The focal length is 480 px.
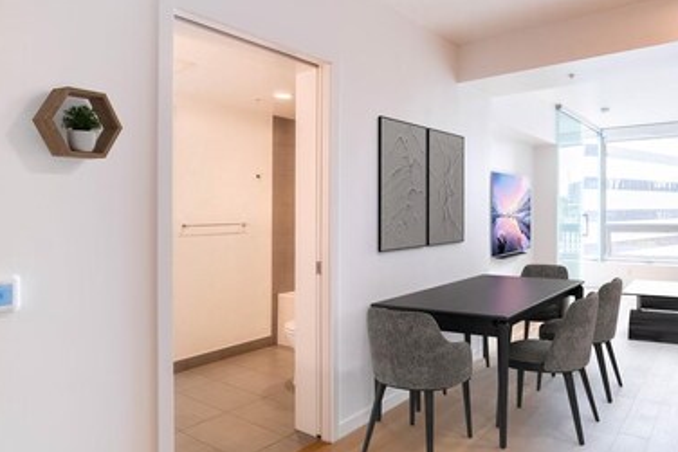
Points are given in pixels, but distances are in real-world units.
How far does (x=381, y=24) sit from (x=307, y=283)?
1.75 m

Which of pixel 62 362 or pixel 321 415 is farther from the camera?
pixel 321 415

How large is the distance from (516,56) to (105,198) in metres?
2.94

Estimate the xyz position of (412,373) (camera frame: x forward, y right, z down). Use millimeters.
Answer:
(2515, 396, 764)

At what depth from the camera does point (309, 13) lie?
8.78 feet

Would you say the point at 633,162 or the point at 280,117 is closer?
the point at 280,117

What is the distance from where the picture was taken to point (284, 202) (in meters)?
5.23

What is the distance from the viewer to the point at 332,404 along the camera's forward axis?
9.49ft

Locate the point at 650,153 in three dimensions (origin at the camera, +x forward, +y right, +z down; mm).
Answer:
(7238, 5189, -1201)

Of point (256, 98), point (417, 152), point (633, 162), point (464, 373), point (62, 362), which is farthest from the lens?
point (633, 162)

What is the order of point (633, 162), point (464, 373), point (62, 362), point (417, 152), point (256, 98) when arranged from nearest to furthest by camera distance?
1. point (62, 362)
2. point (464, 373)
3. point (417, 152)
4. point (256, 98)
5. point (633, 162)

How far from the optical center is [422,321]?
2.44 m

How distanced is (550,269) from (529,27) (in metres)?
2.05

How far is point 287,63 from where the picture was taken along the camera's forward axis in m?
3.18

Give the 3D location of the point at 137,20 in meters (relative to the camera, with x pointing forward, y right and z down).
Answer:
(2.01, -0.76, -0.80)

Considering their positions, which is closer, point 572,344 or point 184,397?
point 572,344

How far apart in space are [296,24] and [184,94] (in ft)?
6.83

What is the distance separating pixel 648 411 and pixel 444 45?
303 centimetres

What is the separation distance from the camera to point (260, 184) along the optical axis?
504cm

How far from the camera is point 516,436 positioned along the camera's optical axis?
274 cm

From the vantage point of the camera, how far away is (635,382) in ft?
11.1

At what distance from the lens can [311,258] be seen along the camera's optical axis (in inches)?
116

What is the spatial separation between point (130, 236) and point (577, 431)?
245cm
